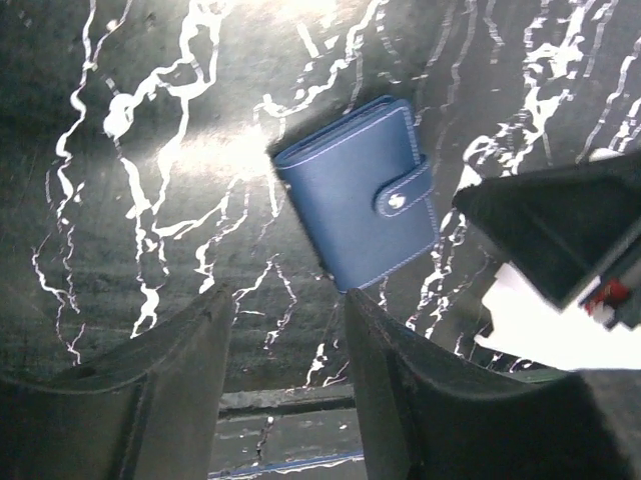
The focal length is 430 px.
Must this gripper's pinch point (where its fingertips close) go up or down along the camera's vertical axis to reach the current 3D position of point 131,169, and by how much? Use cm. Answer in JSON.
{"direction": "up", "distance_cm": 5.4}

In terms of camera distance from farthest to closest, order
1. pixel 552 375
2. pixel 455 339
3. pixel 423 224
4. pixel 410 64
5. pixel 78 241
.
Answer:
1. pixel 552 375
2. pixel 455 339
3. pixel 423 224
4. pixel 410 64
5. pixel 78 241

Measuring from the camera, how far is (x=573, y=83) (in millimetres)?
294

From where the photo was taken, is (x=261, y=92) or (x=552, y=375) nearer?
(x=261, y=92)

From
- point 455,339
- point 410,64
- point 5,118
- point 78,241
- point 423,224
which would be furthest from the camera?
point 455,339

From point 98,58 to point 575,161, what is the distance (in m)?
0.324

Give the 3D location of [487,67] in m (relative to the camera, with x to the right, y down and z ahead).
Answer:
(0.098, -0.102, 0.262)

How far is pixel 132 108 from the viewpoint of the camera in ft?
0.640

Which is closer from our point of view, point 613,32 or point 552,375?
point 613,32

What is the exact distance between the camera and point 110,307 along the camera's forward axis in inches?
9.42

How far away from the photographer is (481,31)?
0.815 ft

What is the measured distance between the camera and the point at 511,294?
13.69 inches

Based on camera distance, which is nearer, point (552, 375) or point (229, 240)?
point (229, 240)

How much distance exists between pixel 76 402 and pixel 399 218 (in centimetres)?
23.5

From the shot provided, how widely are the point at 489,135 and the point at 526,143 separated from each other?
0.035 meters

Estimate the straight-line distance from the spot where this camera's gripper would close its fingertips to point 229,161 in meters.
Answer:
0.104

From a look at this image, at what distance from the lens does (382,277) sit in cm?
31.3

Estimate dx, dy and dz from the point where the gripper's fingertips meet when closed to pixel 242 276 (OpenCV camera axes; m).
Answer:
(-0.036, 0.003, 0.116)

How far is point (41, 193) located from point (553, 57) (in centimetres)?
30.2

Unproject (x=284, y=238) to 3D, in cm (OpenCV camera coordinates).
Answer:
(-2.2, -0.1, 26.4)

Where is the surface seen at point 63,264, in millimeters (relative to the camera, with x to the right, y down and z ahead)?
(-134, 13, 216)

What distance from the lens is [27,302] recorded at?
21.8 cm

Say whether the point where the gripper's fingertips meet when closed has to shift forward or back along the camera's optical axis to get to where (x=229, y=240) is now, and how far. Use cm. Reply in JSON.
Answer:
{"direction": "forward", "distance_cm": 10.0}

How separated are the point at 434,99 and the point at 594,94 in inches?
5.19

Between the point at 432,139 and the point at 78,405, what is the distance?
258 millimetres

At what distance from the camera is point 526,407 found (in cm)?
4.3

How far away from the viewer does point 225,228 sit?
0.244 meters
